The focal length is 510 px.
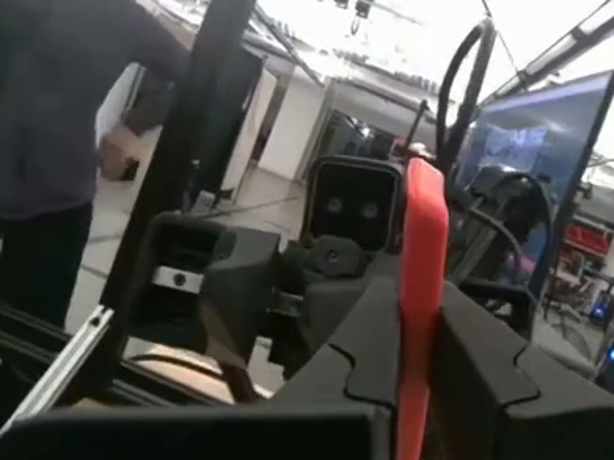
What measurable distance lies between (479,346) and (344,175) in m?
0.200

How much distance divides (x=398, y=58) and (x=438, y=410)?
160.89 inches

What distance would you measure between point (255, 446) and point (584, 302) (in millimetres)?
4999

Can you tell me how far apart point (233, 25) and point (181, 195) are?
184mm

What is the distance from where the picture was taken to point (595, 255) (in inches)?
168.69

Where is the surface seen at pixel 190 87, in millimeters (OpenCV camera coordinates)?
(-118, -147, 540)

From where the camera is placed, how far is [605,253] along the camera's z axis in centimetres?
425.7

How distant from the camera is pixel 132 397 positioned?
645 millimetres

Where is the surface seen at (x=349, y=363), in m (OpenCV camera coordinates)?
(0.006, 0.018, 0.070)

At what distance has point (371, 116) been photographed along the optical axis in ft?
13.984

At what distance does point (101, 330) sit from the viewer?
1.932 feet

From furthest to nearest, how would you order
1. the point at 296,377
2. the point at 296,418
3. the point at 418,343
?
the point at 418,343, the point at 296,377, the point at 296,418

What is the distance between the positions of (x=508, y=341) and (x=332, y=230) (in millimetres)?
200

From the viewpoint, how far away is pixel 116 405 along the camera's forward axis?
0.640 metres

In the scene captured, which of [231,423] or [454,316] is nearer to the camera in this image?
[231,423]

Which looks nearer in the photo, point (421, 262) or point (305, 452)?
point (305, 452)

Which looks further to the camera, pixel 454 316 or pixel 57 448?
pixel 454 316

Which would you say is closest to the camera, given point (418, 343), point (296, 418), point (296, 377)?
point (296, 418)

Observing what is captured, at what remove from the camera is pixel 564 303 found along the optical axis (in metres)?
4.400

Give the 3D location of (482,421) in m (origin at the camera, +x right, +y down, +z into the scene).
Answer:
(0.023, 0.025, 0.065)

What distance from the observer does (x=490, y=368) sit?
6.7 centimetres

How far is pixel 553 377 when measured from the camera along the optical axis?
0.063m
